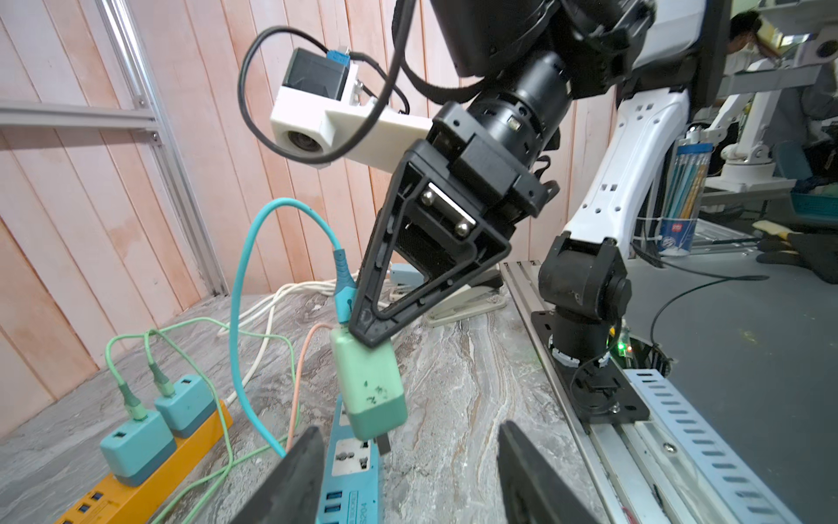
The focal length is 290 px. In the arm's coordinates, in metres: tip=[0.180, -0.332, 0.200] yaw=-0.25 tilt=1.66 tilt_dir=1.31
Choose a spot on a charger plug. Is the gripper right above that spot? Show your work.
Charger plug: at (370, 390)
Where the gripper would land: below the picture
Gap right in the picture ≈ -0.022 m
Gap up in the picture ≈ 0.037 m
Picture right, in the arm's axes = (cos(yaw), sin(yaw)) = (cos(-0.25), sin(-0.25)) = (0.969, -0.247)
Picture up, in the arm's axes = (-sin(yaw), cos(yaw)) = (0.247, 0.969)
Move = gap right × picture right + gap up × picture up = -0.022 × (0.969, -0.247) + 0.037 × (0.247, 0.969) = (-0.012, 0.041) m
Target = tip + move = (0.180, -0.332) + (-0.012, 0.041) = (0.168, -0.291) m
Length of the move = √((-0.012)² + 0.041²) = 0.043 m
Lined up (within 0.02 m)? 0.043 ≥ 0.02, so no
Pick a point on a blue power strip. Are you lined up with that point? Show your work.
Blue power strip: at (350, 481)
Where the gripper would land: below the picture
Gap right in the picture ≈ -0.076 m
Gap up in the picture ≈ 0.098 m
Picture right, in the arm's axes = (cos(yaw), sin(yaw)) = (cos(-0.25), sin(-0.25)) = (0.969, -0.247)
Picture up, in the arm's axes = (-sin(yaw), cos(yaw)) = (0.247, 0.969)
Move = gap right × picture right + gap up × picture up = -0.076 × (0.969, -0.247) + 0.098 × (0.247, 0.969) = (-0.049, 0.114) m
Target = tip + move = (0.180, -0.332) + (-0.049, 0.114) = (0.131, -0.218) m
Length of the move = √((-0.049)² + 0.114²) = 0.124 m
Lined up (within 0.02 m)? 0.124 ≥ 0.02, so no
